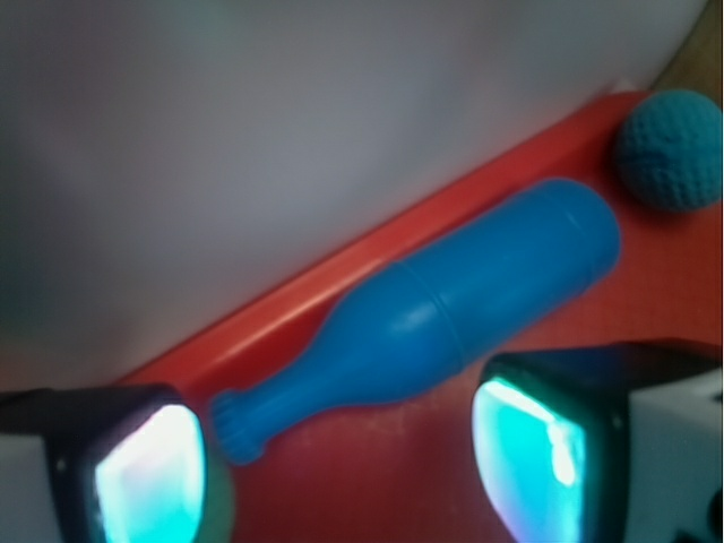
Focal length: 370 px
<question>Of the spot at 337,477 and the spot at 701,241, which lies nearer to the camera?</question>
<answer>spot at 337,477</answer>
<question>How far is it from the spot at 701,241 over to the spot at 459,177? Measure in centimetres.</question>
<answer>9.5</answer>
<question>Relative to the camera, is the spot at 475,308 farther off than the spot at 429,204?</question>
<answer>No</answer>
<question>How far away from the viewer does the spot at 612,292 sit? Measure in centimetres.</question>
<answer>11.5</answer>
<question>If you measured straight from the spot at 319,393 to the spot at 612,292 with a ruler, what would you get? Measure in centimetres.</question>
<answer>9.9</answer>
<question>I want to know how far the spot at 319,393 is from the camera. Measure in centimetres.</question>
<answer>8.7</answer>
<question>What's the camera depth reading for the spot at 459,177? Measure in centimetres.</question>
<answer>11.2</answer>
